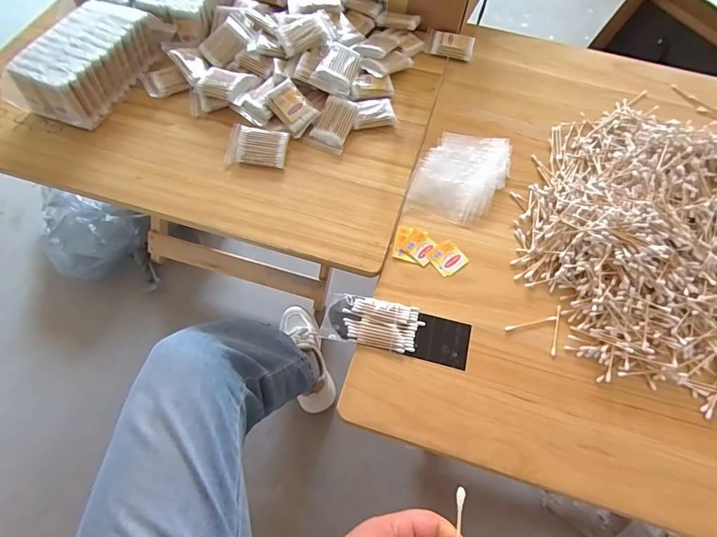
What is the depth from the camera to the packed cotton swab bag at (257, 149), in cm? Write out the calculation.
Edge pixels: (229, 143), (286, 153)
Physical size across the line of sight ≈ 9.0 cm
Apparent size = √((286 - 229)² + (153 - 143)²) = 58 px
Focal length ≈ 400 px
Depth = focal length · physical size / apparent size = 400 · 9.0 / 58 = 62.1 cm
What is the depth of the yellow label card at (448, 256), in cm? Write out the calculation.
Edge pixels: (435, 246), (458, 271)
Physical size across the line of sight ≈ 4.7 cm
Apparent size = √((458 - 435)² + (271 - 246)²) = 34 px
Depth = focal length · physical size / apparent size = 400 · 4.7 / 34 = 55.3 cm
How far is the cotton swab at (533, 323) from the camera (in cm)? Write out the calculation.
Edge pixels: (504, 330), (557, 317)
Physical size across the line of sight ≈ 7.0 cm
Apparent size = √((557 - 504)² + (330 - 317)²) = 55 px
Depth = focal length · physical size / apparent size = 400 · 7.0 / 55 = 50.9 cm
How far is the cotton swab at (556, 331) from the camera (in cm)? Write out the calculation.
Edge pixels: (558, 305), (552, 357)
Physical size across the line of sight ≈ 6.7 cm
Apparent size = √((558 - 552)² + (357 - 305)²) = 52 px
Depth = focal length · physical size / apparent size = 400 · 6.7 / 52 = 51.5 cm
